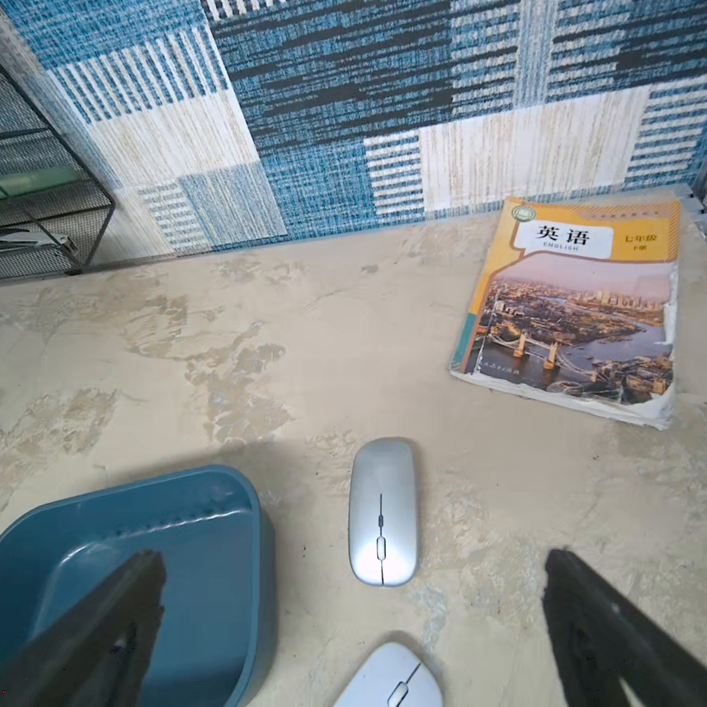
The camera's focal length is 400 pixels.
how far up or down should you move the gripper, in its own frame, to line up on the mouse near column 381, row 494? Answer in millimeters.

167 millimeters down

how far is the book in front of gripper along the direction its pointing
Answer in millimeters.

~292 millimeters

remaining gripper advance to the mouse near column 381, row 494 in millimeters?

~190 millimeters

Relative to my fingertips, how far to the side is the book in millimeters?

205 millimeters to the right

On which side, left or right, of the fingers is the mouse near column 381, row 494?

Right

